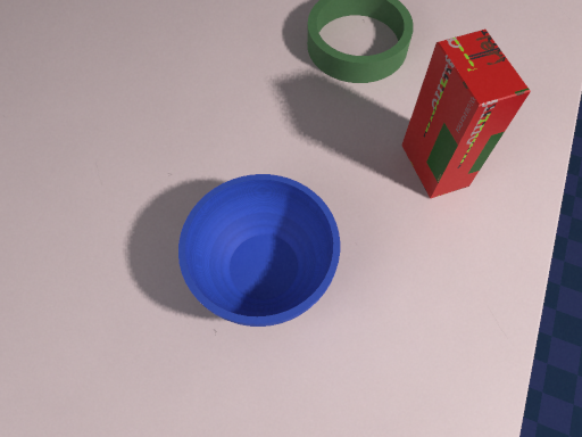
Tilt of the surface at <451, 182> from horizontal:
90 degrees
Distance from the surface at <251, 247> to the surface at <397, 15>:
25 cm
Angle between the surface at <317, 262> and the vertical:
36 degrees
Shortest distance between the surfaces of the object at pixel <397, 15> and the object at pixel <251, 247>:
14 cm
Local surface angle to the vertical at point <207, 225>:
23 degrees
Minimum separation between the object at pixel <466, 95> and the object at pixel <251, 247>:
9 cm
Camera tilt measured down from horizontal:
64 degrees
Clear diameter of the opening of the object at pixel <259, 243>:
9 cm
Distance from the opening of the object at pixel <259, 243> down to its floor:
4 cm
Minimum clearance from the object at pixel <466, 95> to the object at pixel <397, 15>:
7 cm
